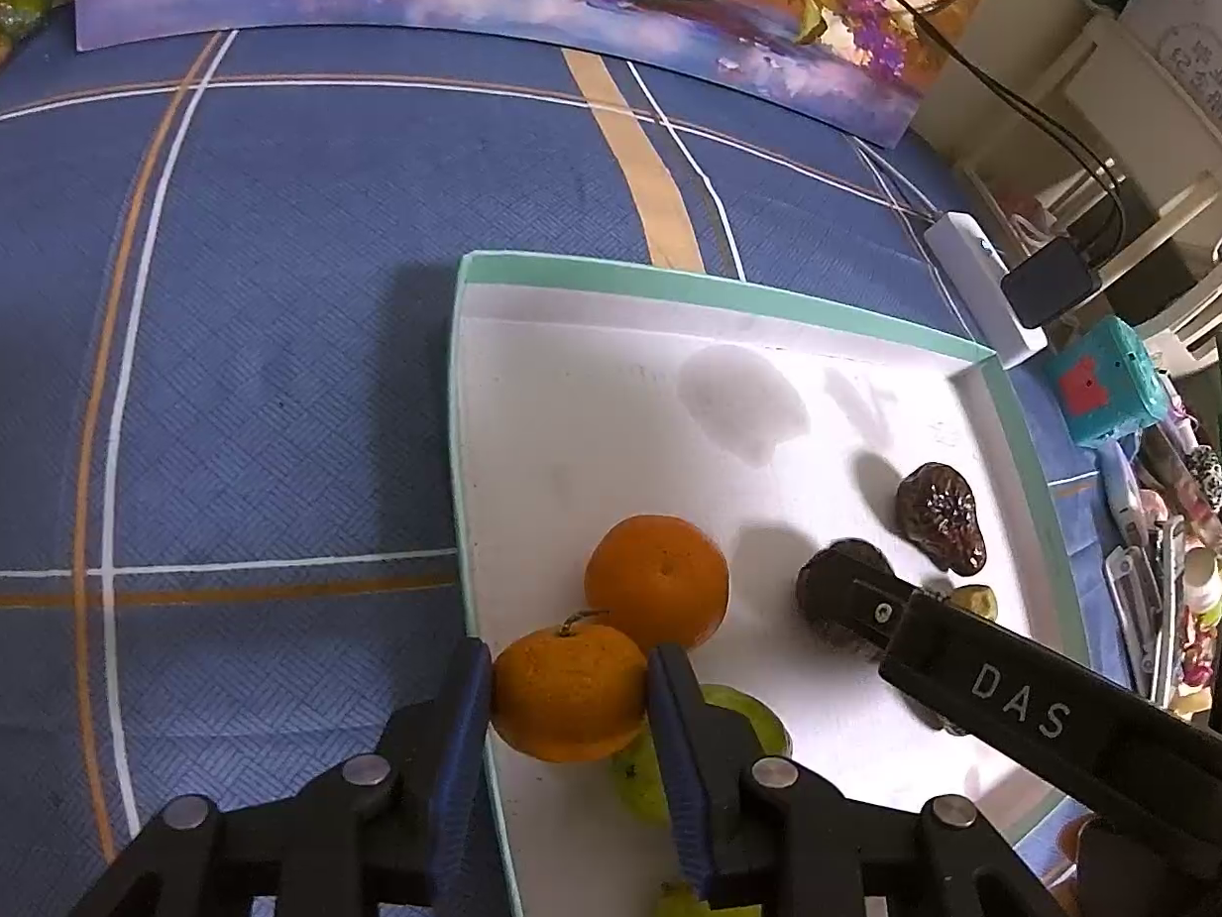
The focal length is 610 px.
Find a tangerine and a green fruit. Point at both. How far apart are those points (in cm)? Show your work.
Tangerine: at (653, 578), depth ≈ 14.8 cm
Green fruit: at (637, 775), depth ≈ 13.0 cm
Gap in the image plane ≈ 4.5 cm
Depth gap = 14.8 - 13.0 = 1.8 cm
Total distance = √(gap in the image plane² + depth gap²) = √(4.5² + 1.8²) = 4.8 cm
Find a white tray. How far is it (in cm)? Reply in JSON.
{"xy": [610, 391], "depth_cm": 20.1}
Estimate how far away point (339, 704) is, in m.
0.142
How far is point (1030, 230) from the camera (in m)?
0.436
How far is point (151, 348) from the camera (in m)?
0.155
